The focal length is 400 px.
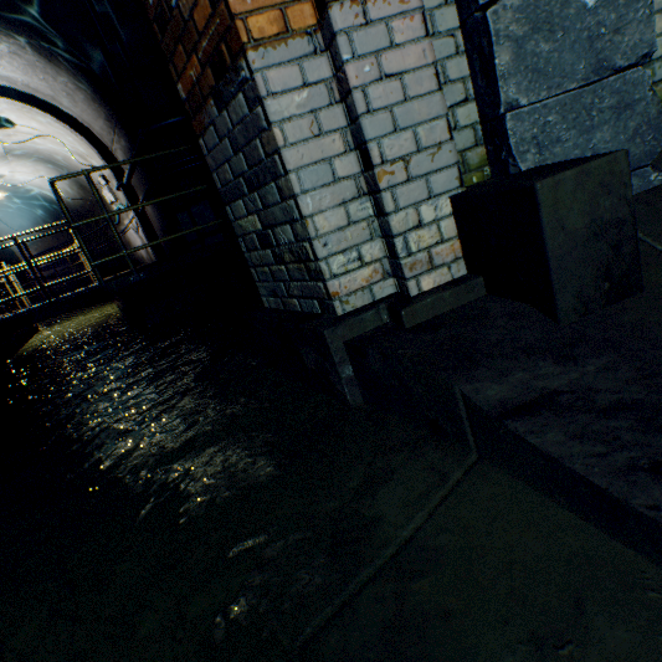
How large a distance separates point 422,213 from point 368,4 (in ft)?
2.49

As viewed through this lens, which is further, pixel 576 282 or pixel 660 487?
pixel 576 282

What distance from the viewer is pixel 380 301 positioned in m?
1.77

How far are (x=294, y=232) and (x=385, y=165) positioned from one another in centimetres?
49

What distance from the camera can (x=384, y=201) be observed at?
1560 mm

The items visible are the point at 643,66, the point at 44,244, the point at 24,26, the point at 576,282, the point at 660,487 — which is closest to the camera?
the point at 660,487

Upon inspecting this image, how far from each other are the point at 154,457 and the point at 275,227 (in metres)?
1.57

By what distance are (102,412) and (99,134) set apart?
6410 millimetres

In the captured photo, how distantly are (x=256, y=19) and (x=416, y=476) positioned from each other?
1712 millimetres

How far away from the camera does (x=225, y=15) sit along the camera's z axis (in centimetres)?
145

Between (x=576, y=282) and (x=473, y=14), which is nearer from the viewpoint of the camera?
(x=576, y=282)

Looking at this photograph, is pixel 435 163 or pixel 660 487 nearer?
pixel 660 487

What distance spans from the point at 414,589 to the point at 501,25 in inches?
72.9

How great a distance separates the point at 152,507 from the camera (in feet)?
6.38

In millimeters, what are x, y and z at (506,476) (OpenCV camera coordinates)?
(498, 412, 1149)

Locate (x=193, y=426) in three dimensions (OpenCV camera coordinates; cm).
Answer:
(-80, 55, 232)

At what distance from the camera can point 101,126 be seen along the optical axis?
697 cm

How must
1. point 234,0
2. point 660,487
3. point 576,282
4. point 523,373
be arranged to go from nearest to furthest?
point 660,487, point 523,373, point 576,282, point 234,0

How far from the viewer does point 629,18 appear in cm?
149

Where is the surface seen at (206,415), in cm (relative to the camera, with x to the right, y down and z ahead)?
(-74, 50, 238)

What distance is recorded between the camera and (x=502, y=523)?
1.04 meters

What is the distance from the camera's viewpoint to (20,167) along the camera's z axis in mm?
11545

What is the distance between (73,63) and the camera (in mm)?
5450
